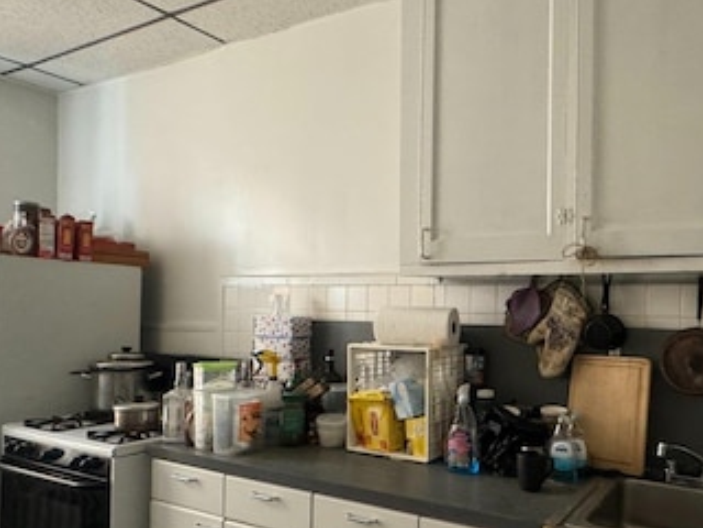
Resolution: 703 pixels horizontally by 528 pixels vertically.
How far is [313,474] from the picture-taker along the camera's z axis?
1620 millimetres

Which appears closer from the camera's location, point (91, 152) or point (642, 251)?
point (642, 251)

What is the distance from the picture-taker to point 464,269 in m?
1.65

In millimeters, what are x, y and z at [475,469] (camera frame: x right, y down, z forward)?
(385, 627, 1563)

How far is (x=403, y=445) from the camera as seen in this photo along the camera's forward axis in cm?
178

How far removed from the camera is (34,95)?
11.9 ft

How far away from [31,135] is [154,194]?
3.06ft

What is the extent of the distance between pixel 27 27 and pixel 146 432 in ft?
6.04

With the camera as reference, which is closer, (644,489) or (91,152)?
(644,489)

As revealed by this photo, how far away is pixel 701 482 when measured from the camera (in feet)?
4.25

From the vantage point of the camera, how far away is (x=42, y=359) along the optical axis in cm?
265

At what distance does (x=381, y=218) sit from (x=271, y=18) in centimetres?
99

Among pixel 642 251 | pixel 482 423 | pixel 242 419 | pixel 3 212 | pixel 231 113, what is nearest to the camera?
pixel 642 251

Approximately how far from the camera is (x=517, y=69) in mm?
1579

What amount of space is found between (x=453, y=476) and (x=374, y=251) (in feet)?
3.22

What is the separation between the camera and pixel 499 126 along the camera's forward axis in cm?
161

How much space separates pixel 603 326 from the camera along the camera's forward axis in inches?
61.0

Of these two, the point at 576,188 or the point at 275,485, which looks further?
the point at 275,485

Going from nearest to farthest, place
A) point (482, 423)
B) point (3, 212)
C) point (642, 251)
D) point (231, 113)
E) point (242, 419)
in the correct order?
point (642, 251) < point (482, 423) < point (242, 419) < point (231, 113) < point (3, 212)

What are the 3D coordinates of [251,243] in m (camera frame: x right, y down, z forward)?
(-0.40, -0.08, 2.70)

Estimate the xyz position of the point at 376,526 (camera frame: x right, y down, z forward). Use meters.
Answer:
(0.08, 0.71, 1.44)

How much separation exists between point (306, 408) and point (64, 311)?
48.6 inches

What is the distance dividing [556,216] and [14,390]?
2.29 metres
